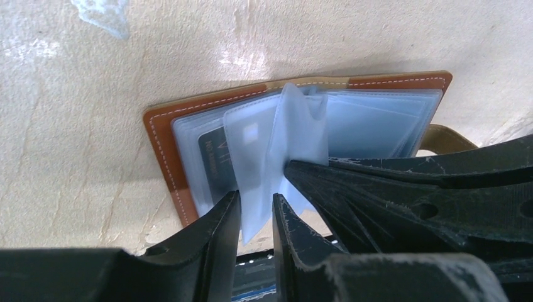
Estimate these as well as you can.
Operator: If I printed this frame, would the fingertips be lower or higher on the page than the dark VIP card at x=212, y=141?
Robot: Lower
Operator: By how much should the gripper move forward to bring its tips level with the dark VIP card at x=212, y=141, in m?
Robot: Roughly 0.012m
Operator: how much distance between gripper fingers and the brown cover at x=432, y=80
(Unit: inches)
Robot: Roughly 5.0in
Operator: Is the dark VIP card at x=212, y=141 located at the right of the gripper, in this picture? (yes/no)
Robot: No
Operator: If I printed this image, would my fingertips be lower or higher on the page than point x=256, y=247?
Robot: Higher
